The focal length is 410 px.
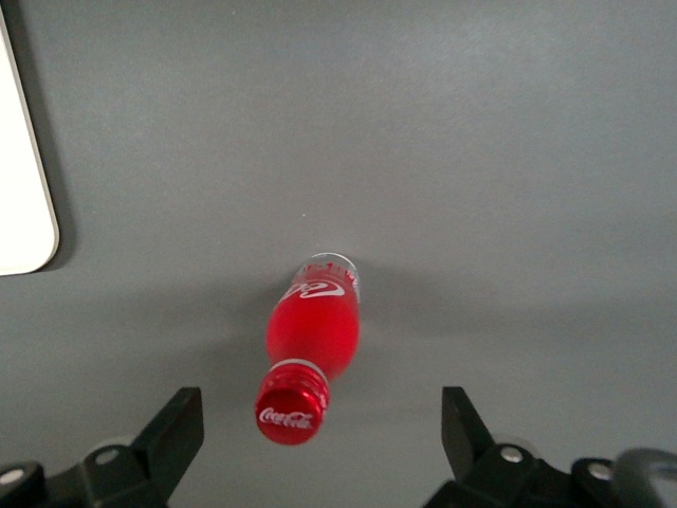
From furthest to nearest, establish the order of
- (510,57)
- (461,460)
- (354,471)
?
1. (354,471)
2. (510,57)
3. (461,460)

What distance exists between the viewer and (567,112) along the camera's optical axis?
29.2 cm

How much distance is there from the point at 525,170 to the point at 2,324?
42.9 cm

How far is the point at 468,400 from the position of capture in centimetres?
12.2

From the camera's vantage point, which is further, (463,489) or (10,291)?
(10,291)

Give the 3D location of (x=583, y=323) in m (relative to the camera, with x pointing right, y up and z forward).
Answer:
(0.192, -0.055, 0.323)

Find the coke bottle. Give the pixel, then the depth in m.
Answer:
[309, 349], 0.186 m

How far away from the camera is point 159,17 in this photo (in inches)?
11.12

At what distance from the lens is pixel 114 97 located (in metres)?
0.29

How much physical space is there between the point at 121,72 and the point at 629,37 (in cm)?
36.0

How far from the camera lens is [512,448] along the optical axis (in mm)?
96

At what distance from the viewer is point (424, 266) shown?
12.42 inches

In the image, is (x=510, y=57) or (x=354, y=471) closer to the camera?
(x=510, y=57)

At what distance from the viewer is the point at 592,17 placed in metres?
0.28

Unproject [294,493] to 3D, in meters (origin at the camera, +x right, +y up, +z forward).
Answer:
(-0.043, -0.210, 0.356)

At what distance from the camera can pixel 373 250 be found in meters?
0.31

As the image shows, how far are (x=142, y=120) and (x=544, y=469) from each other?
317 millimetres

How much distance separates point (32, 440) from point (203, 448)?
0.15 meters
